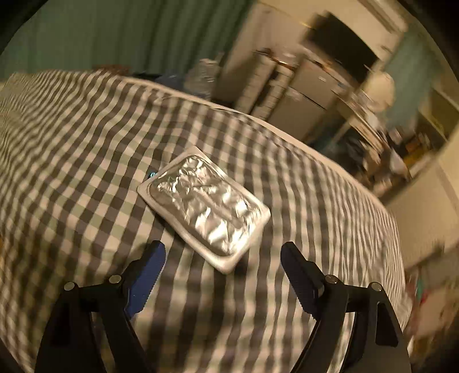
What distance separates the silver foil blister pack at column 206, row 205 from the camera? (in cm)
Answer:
15 cm
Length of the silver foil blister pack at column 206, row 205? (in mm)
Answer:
107 mm
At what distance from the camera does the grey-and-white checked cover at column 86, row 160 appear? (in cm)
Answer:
13 cm
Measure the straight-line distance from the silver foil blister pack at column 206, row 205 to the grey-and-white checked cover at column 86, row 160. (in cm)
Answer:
13 cm
